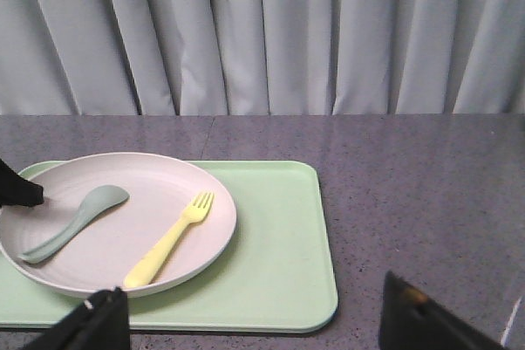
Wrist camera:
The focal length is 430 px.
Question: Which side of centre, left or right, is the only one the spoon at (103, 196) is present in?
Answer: left

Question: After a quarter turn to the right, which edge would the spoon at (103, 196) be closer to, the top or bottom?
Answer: top

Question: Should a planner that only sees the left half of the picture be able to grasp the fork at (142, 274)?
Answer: yes

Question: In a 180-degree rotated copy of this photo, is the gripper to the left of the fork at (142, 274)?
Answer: yes

